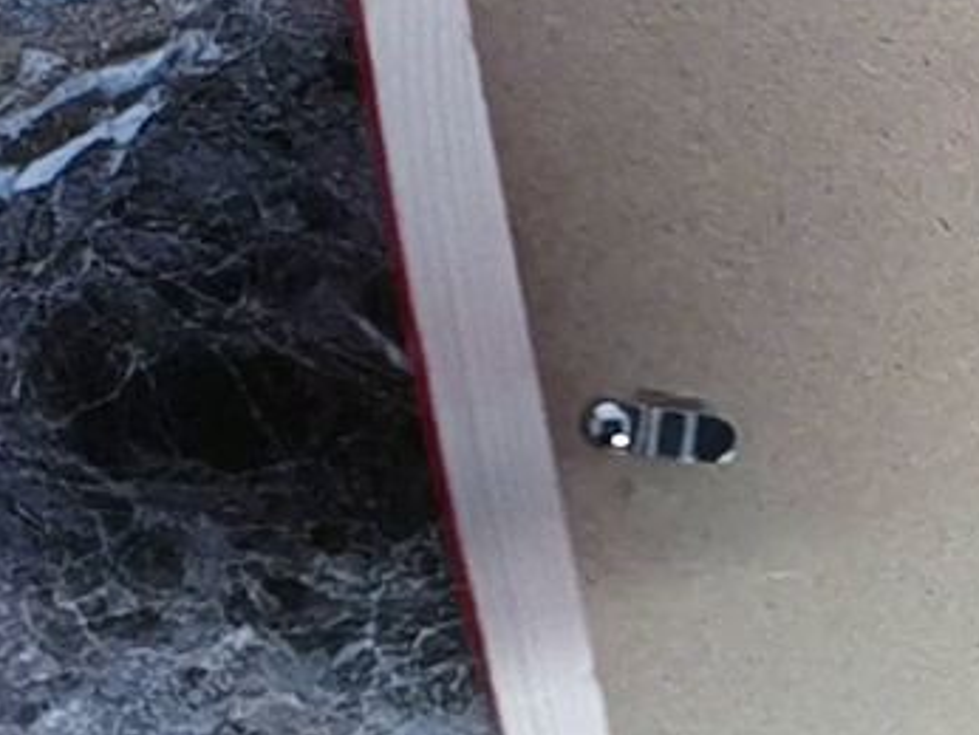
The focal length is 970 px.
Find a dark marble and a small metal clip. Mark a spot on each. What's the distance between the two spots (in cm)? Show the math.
Dark marble: at (72, 498), depth ≈ 13.6 cm
Small metal clip: at (655, 428), depth ≈ 15.3 cm
Offset in the image plane ≈ 9.1 cm
Depth offset = 15.3 − 13.6 = 1.7 cm
Total distance = √(offset in the image plane² + depth offset²) = √(9.1² + 1.7²) = 9.3 cm
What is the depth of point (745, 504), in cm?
15.7
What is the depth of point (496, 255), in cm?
14.6
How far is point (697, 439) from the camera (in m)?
0.16
